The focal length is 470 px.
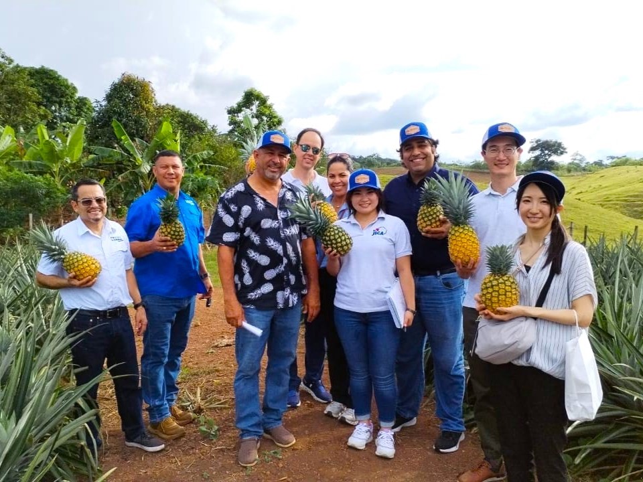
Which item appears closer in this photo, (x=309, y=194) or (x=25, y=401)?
(x=25, y=401)

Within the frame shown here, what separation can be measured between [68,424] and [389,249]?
268cm

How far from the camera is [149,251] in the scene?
4145mm

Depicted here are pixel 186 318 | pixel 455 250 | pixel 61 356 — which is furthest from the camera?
pixel 186 318

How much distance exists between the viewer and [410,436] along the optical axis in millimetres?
4410

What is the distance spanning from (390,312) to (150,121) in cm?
2020

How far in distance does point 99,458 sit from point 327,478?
198 cm

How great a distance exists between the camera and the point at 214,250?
19344 mm

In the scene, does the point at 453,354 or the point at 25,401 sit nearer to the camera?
the point at 25,401

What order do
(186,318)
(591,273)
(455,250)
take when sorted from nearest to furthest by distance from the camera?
(591,273)
(455,250)
(186,318)

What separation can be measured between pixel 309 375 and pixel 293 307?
1.49 metres

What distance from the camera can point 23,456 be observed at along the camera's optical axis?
270 cm

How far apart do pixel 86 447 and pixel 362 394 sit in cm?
222

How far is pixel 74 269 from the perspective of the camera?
12.0 feet

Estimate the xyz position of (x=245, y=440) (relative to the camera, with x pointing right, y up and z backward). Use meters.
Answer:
(-0.66, -1.74, -4.09)

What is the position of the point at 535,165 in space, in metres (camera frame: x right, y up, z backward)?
(2.24, 0.80, -4.93)

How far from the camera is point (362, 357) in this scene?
13.3 feet

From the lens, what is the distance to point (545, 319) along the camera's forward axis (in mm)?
2768

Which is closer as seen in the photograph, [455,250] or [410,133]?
[455,250]

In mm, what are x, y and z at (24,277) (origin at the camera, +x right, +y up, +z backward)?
(-3652, -449, -5785)

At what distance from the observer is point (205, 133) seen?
85.3 ft

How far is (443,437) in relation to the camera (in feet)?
13.5

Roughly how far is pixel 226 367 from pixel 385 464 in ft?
9.93
